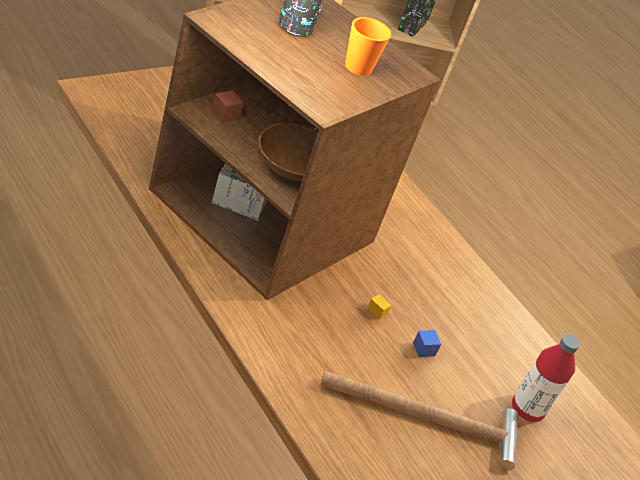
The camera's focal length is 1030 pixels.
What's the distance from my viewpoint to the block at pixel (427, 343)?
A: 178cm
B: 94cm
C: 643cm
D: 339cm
A
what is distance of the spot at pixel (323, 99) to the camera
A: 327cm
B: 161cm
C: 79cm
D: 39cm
B
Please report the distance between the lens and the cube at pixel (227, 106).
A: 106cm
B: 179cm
B
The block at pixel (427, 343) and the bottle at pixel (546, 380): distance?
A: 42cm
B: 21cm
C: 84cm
B
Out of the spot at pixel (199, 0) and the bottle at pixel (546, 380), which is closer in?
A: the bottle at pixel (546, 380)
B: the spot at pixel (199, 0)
A
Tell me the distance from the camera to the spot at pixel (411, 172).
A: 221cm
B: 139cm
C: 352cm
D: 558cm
C
